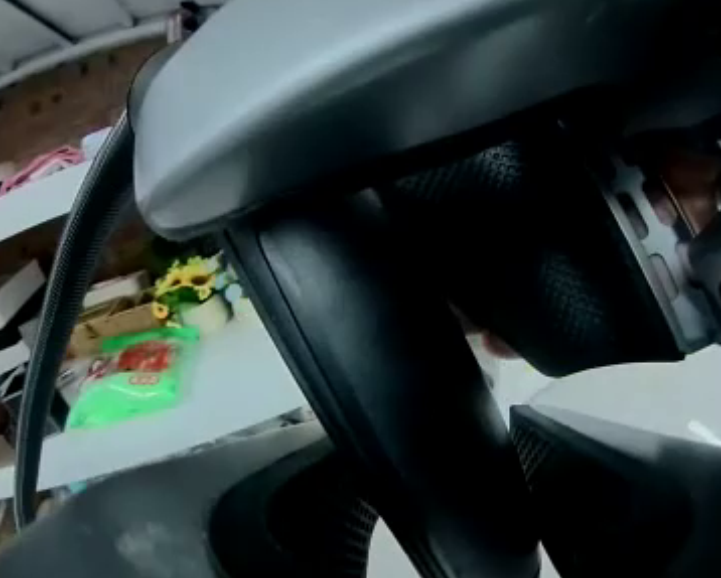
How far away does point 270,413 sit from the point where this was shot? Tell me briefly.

It's 0.578 m away.

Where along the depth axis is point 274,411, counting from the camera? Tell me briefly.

I'd say 0.581 m.

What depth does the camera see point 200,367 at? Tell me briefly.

It's roughly 0.670 m from the lens.

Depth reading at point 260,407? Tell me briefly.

0.592 m from the camera.

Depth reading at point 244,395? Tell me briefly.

It's about 0.615 m away.

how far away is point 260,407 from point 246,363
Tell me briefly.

Somewhere around 0.113 m.

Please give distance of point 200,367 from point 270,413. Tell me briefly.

~0.213 m

